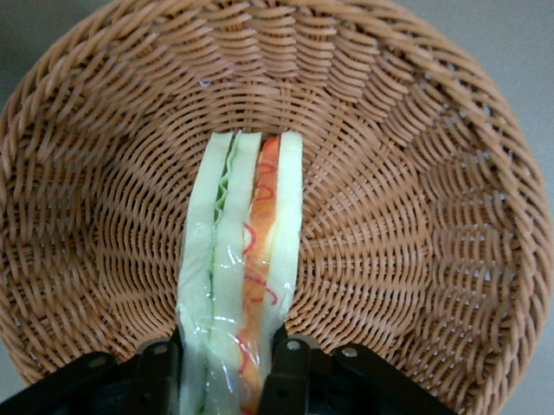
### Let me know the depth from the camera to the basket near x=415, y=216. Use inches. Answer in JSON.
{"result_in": 7.7}

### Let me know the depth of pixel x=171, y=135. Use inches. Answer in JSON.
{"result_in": 7.9}

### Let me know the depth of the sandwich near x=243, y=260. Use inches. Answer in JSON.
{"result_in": 5.3}

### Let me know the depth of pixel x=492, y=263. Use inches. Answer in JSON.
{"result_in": 6.6}

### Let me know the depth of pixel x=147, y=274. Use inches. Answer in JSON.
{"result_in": 8.6}

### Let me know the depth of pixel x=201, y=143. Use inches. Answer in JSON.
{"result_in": 7.8}

